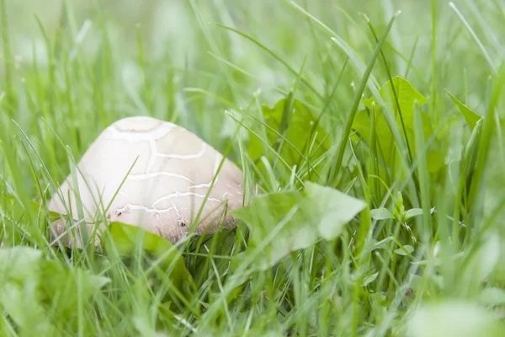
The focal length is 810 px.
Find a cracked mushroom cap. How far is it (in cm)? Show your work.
Location: (151, 180)
Edges: (67, 179), (241, 184)
Apparent span = sqrt((241 - 67)**2 + (184 - 179)**2) = 174 px
True span ~ 7.2 cm
Distance from the camera = focal length * true span / apparent span = 810 * 7.2 / 174 = 33.5 cm
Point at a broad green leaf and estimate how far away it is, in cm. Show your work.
Location: (295, 220)
Edges: (252, 233), (363, 201)
Apparent span = sqrt((363 - 252)**2 + (233 - 201)**2) = 116 px
True span ~ 4.1 cm
Distance from the camera = focal length * true span / apparent span = 810 * 4.1 / 116 = 28.6 cm
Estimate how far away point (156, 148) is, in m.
0.346
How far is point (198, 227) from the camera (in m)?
0.323
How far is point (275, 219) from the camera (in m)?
0.297
